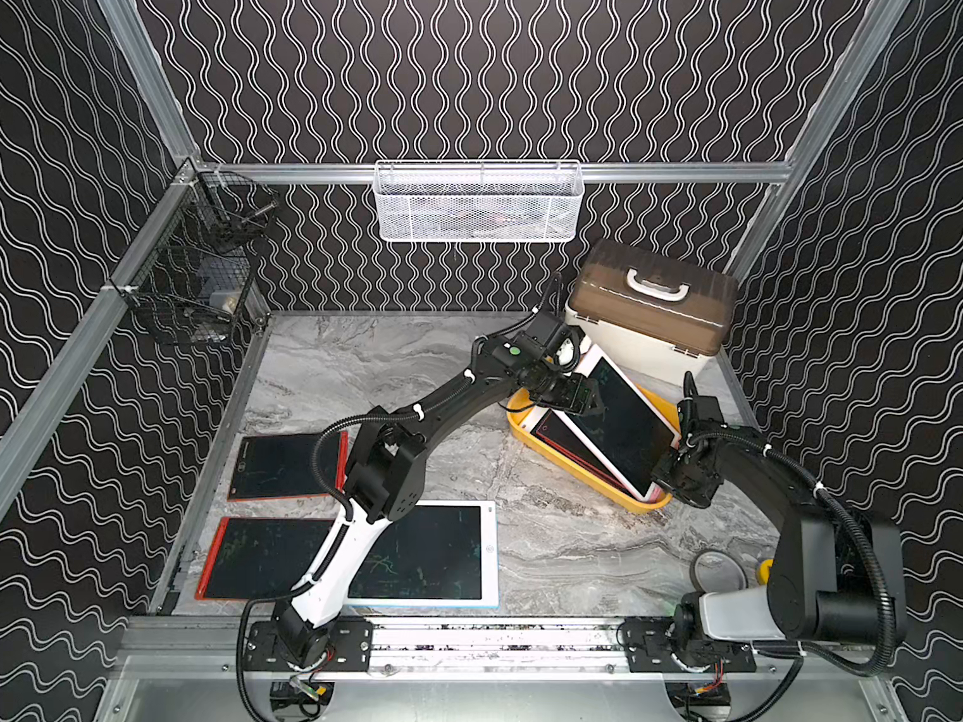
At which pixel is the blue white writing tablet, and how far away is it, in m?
(447, 554), 0.855 m
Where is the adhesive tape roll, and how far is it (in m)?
(712, 569), 0.835 m
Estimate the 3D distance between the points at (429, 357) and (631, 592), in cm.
64.6
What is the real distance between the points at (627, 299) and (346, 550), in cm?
70.8
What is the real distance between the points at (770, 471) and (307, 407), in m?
0.867
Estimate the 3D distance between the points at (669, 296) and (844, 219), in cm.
30.6
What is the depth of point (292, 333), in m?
1.186
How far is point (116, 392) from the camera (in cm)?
74.7
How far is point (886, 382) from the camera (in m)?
0.737
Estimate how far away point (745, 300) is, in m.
1.129
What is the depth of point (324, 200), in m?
1.032
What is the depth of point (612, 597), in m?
0.808
